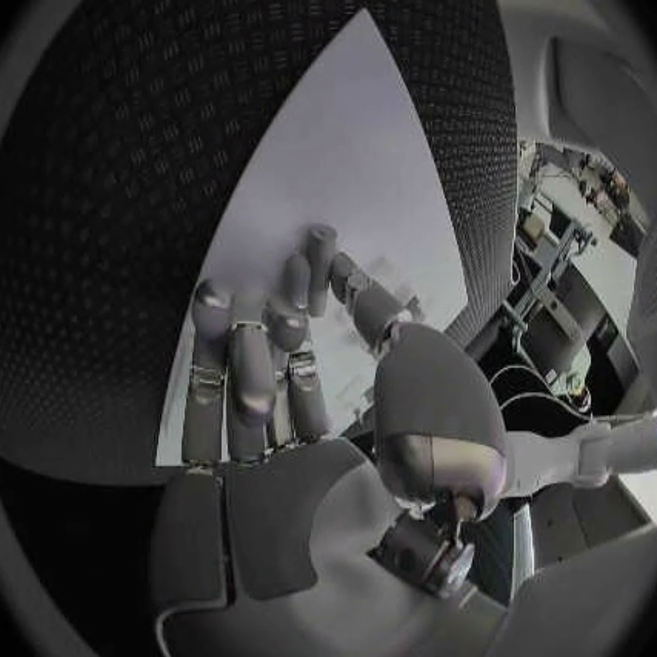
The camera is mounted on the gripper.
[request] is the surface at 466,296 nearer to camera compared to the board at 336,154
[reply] No
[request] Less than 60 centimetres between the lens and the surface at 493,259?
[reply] Yes
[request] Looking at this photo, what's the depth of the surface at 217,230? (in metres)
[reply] Depth: 0.091 metres.
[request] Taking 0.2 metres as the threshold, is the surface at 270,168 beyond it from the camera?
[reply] No
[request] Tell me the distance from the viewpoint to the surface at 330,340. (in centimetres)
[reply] Around 19.7 centimetres.
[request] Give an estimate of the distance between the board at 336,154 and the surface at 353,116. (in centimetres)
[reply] I get 1.9 centimetres.
